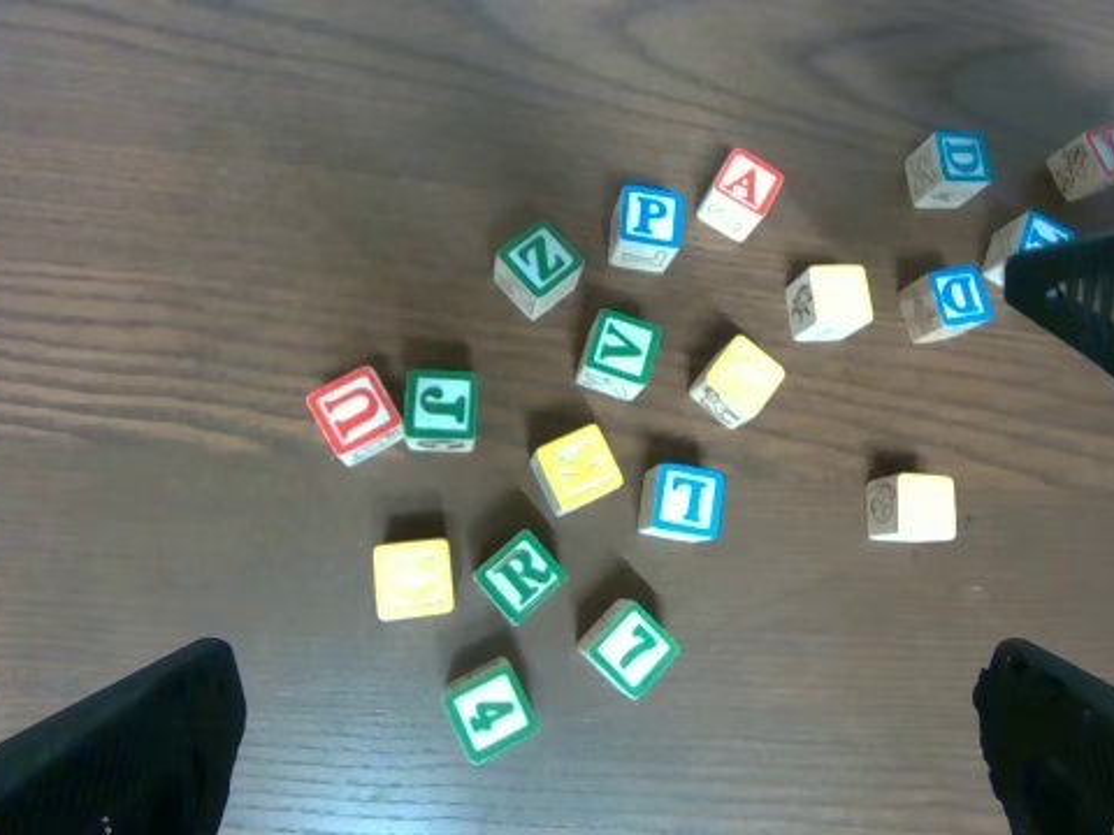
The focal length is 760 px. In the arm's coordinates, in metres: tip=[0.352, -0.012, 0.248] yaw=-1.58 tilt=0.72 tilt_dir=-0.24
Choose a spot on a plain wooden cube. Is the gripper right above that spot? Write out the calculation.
Plain wooden cube: pixel (910, 497)
Spot straight below the gripper: (487, 628)
Gap right in the picture ≈ 0.193 m
Gap up in the picture ≈ 0.060 m
Picture right, in the arm's axes = (cos(yaw), sin(yaw)) = (cos(-1.58), sin(-1.58)) = (-0.009, -1.000)
Picture up, in the arm's axes = (-sin(yaw), cos(yaw)) = (1.000, -0.009)
Move = gap right × picture right + gap up × picture up = 0.193 × (-0.009, -1.000) + 0.060 × (1.000, -0.009) = (0.058, -0.194) m
Goal = tip + move = (0.352, -0.012) + (0.058, -0.194) = (0.410, -0.206) m
Distance to move = √(0.058² + (-0.194)²) = 0.202 m
Lined up (within 0.02 m)? 0.202 ≥ 0.02, so no
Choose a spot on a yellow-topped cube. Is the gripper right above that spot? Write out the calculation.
Yellow-topped cube: pixel (409, 564)
Spot straight below the gripper: (487, 628)
Gap right in the picture ≈ -0.034 m
Gap up in the picture ≈ 0.026 m
Picture right, in the arm's axes = (cos(yaw), sin(yaw)) = (cos(-1.58), sin(-1.58)) = (-0.009, -1.000)
Picture up, in the arm's axes = (-sin(yaw), cos(yaw)) = (1.000, -0.009)
Move = gap right × picture right + gap up × picture up = -0.034 × (-0.009, -1.000) + 0.026 × (1.000, -0.009) = (0.026, 0.034) m
Goal = tip + move = (0.352, -0.012) + (0.026, 0.034) = (0.378, 0.022) m
Distance to move = √(0.026² + 0.034²) = 0.043 m
Lined up (within 0.02 m)? 0.043 ≥ 0.02, so no
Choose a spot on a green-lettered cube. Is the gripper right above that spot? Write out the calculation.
Green-lettered cube: pixel (488, 706)
Spot straight below the gripper: (487, 628)
Gap right in the picture ≈ 0.000 m
Gap up in the picture ≈ -0.030 m
Picture right, in the arm's axes = (cos(yaw), sin(yaw)) = (cos(-1.58), sin(-1.58)) = (-0.009, -1.000)
Picture up, in the arm's axes = (-sin(yaw), cos(yaw)) = (1.000, -0.009)
Move = gap right × picture right + gap up × picture up = 0.000 × (-0.009, -1.000) + (-0.030) × (1.000, -0.009) = (-0.030, 0.000) m
Goal = tip + move = (0.352, -0.012) + (-0.030, 0.000) = (0.322, -0.012) m
Distance to move = √((-0.030)² + 0.000²) = 0.030 m
Lined up (within 0.02 m)? 0.030 ≥ 0.02, so no
